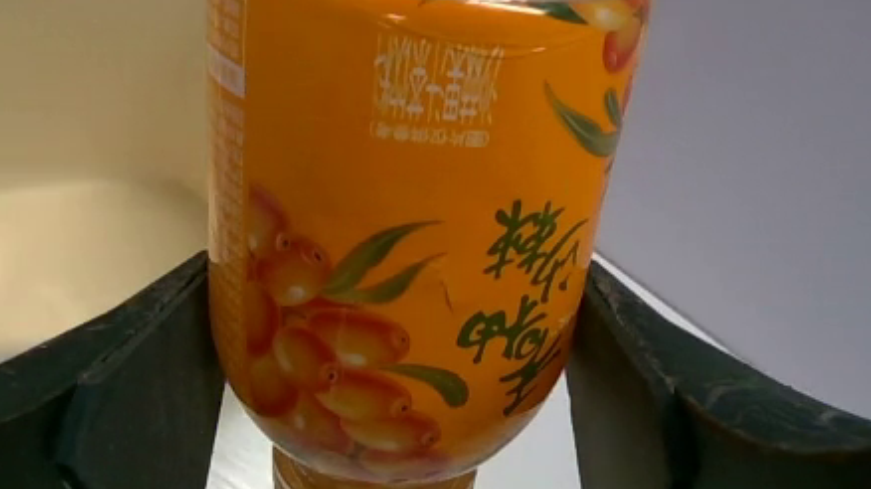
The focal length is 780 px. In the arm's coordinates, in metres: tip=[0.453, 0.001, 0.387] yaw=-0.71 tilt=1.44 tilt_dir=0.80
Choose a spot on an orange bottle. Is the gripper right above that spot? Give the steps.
Orange bottle: pixel (422, 70)
Where the gripper would land: (398, 274)
Error right in the image ≈ -0.026 m (measured parallel to the ground, though from here the point appears right of the landing spot)
Error up in the image ≈ -0.010 m (measured parallel to the ground, though from here the point appears above the landing spot)
Image right, in the arm's axes = (cos(yaw), sin(yaw)) = (cos(-0.71), sin(-0.71)) = (0.758, -0.652)
Image up, in the arm's axes = (-sin(yaw), cos(yaw)) = (0.652, 0.758)
Move = error right × image right + error up × image up = -0.026 × (0.758, -0.652) + (-0.010) × (0.652, 0.758) = (-0.026, 0.009) m
Target = tip + move = (0.453, 0.001) + (-0.026, 0.009) = (0.427, 0.010) m
Distance to move = √((-0.026)² + 0.009²) = 0.028 m
Lined up (within 0.02 m)? 0.028 ≥ 0.02, so no
